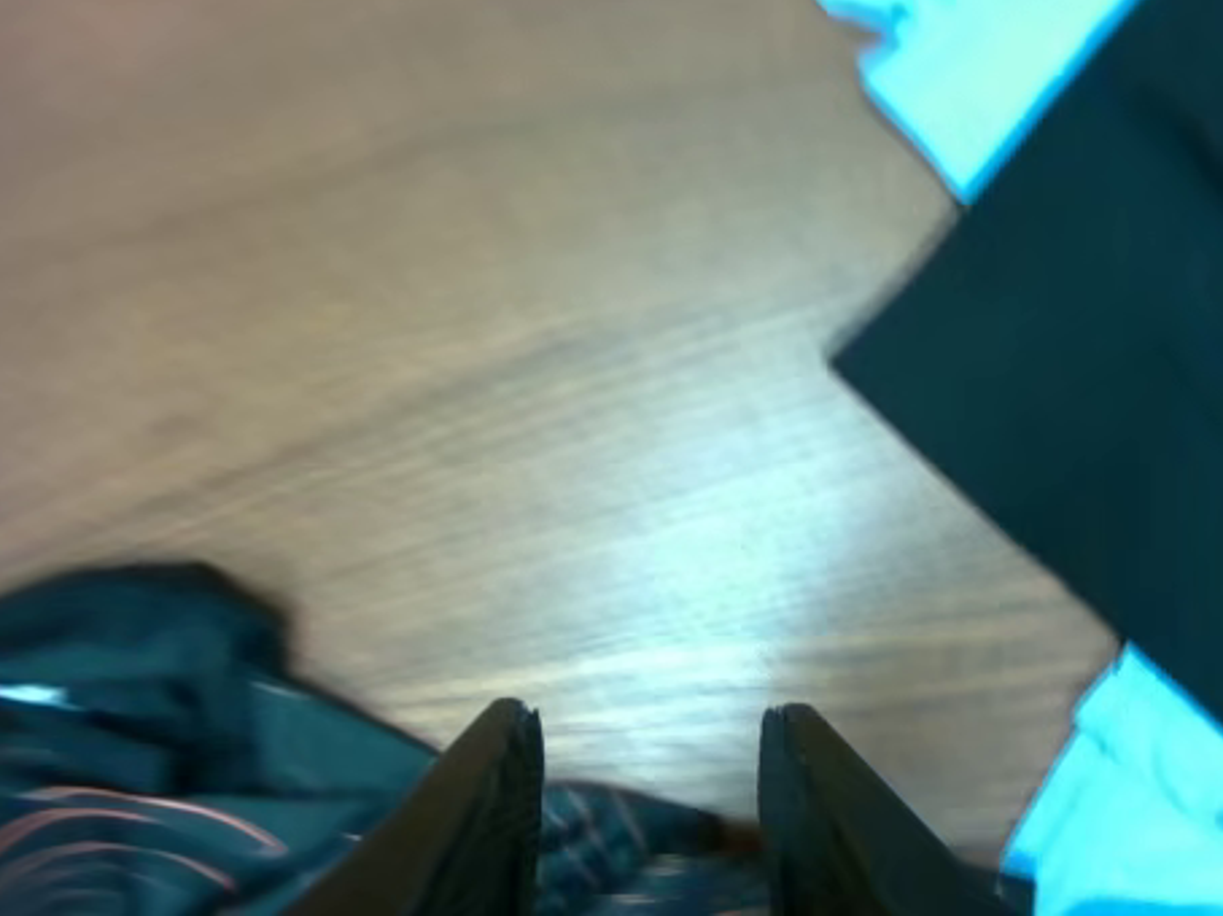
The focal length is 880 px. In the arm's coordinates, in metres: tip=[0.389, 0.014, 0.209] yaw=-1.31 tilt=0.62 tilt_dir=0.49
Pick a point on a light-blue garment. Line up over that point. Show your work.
Light-blue garment: pixel (1167, 831)
Going straight down, the gripper lands at: (750, 633)
Gap right in the picture ≈ 0.128 m
Gap up in the picture ≈ -0.058 m
Picture right, in the arm's axes = (cos(yaw), sin(yaw)) = (cos(-1.31), sin(-1.31)) = (0.258, -0.966)
Picture up, in the arm's axes = (-sin(yaw), cos(yaw)) = (0.966, 0.258)
Move = gap right × picture right + gap up × picture up = 0.128 × (0.258, -0.966) + (-0.058) × (0.966, 0.258) = (-0.023, -0.139) m
Goal = tip + move = (0.389, 0.014) + (-0.023, -0.139) = (0.366, -0.125) m
Distance to move = √((-0.023)² + (-0.139)²) = 0.141 m
Lined up before moving (within 0.02 m)? 0.141 ≥ 0.02, so no
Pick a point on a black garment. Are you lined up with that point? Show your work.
Black garment: pixel (1189, 351)
Going straight down, the gripper lands at: (750, 633)
Gap right in the picture ≈ 0.145 m
Gap up in the picture ≈ 0.092 m
Picture right, in the arm's axes = (cos(yaw), sin(yaw)) = (cos(-1.31), sin(-1.31)) = (0.258, -0.966)
Picture up, in the arm's axes = (-sin(yaw), cos(yaw)) = (0.966, 0.258)
Move = gap right × picture right + gap up × picture up = 0.145 × (0.258, -0.966) + 0.092 × (0.966, 0.258) = (0.126, -0.116) m
Goal = tip + move = (0.389, 0.014) + (0.126, -0.116) = (0.515, -0.102) m
Distance to move = √(0.126² + (-0.116)²) = 0.171 m
Lined up (within 0.02 m)? 0.171 ≥ 0.02, so no
